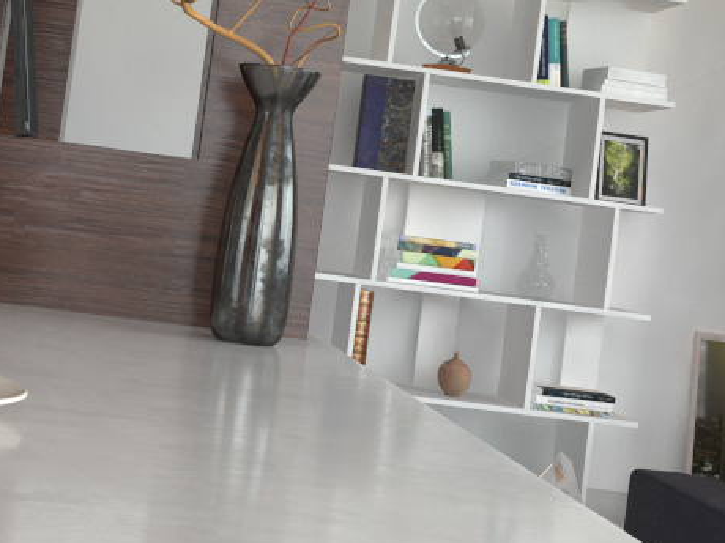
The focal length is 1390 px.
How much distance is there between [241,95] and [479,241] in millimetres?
3168

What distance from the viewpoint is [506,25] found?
496cm

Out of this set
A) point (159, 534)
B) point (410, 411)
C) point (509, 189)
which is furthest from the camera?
point (509, 189)

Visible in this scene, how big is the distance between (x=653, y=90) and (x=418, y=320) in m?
1.12

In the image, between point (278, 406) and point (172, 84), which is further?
point (172, 84)

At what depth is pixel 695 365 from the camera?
5.13 m

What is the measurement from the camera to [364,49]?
4.86 metres

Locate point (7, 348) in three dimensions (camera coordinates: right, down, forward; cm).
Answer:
(-34, 7, 132)

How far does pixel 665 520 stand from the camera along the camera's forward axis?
2809 mm

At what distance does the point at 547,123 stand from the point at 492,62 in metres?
0.29

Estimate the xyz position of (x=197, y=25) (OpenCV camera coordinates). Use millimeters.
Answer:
(-567, -850, 4739)

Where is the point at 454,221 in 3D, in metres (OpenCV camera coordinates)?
(0.32, -0.18, 4.93)

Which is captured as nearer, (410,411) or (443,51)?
(410,411)

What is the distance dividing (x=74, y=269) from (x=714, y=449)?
12.3 feet

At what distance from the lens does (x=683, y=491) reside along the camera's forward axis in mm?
2760

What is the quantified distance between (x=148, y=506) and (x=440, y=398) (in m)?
3.95

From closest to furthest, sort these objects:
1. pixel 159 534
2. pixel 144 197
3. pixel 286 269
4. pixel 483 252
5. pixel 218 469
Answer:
pixel 159 534, pixel 218 469, pixel 144 197, pixel 483 252, pixel 286 269

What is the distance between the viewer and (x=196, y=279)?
1835 mm

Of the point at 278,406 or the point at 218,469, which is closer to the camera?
the point at 218,469

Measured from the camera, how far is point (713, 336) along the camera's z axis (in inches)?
203

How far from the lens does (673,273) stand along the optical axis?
513cm

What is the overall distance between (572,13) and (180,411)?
13.5ft

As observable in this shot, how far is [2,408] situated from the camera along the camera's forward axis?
98cm
